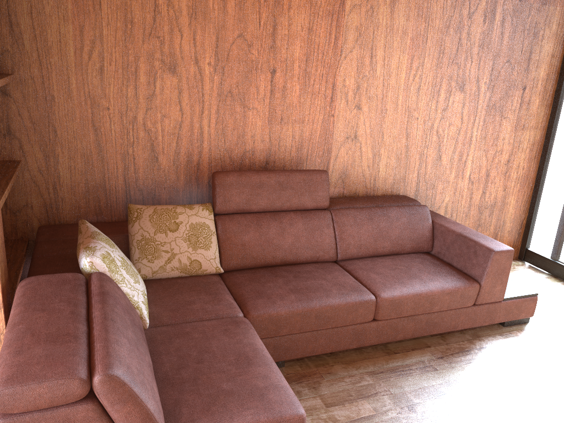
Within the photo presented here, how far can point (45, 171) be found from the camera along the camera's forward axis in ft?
7.48

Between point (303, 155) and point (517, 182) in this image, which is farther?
point (517, 182)

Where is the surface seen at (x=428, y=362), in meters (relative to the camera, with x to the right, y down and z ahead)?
(0.65, 0.69, 2.29)

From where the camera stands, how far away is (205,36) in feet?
7.76

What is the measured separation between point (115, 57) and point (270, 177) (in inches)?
35.9

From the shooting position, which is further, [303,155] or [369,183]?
[369,183]

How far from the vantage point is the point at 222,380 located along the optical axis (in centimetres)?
154

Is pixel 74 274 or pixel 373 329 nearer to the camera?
pixel 74 274

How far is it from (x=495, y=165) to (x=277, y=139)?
5.30ft

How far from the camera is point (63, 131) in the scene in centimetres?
226

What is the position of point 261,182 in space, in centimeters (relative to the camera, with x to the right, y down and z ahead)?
(-14, -16, 246)

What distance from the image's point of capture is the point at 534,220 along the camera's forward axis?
356 centimetres

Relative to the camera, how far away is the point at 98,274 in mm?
1679

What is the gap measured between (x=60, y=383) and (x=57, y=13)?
1.66 m

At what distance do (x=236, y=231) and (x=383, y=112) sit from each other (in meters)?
1.16

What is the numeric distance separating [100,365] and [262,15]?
6.16 ft

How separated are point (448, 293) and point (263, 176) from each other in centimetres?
108

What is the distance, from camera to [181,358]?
1643 mm

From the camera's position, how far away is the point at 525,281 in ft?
10.8

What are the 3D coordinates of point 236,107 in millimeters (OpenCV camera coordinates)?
(-277, -555, 2529)

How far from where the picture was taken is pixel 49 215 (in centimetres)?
234

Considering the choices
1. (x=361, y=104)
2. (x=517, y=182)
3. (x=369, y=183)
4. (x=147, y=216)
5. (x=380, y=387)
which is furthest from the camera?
(x=517, y=182)

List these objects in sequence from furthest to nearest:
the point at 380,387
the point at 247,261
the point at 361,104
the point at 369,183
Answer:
the point at 369,183, the point at 361,104, the point at 247,261, the point at 380,387
